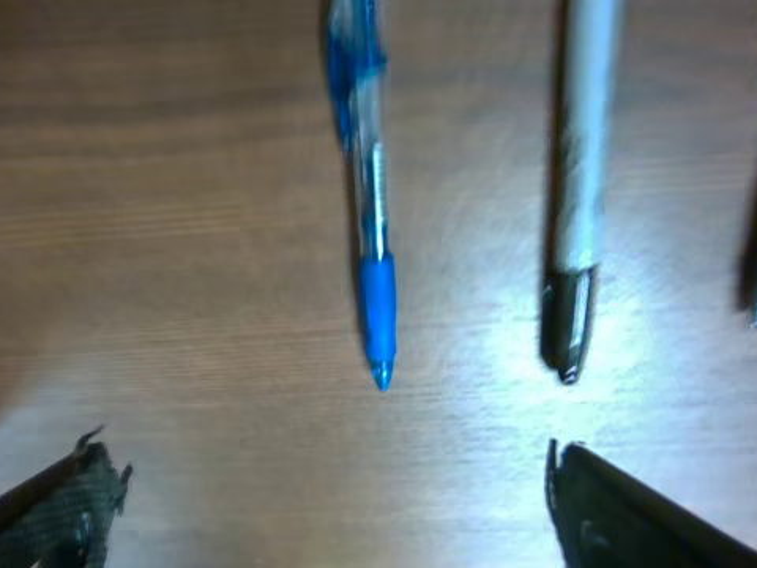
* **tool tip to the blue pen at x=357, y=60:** 10.8 centimetres
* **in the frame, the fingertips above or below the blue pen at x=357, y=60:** below
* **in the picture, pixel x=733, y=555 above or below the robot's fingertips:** below
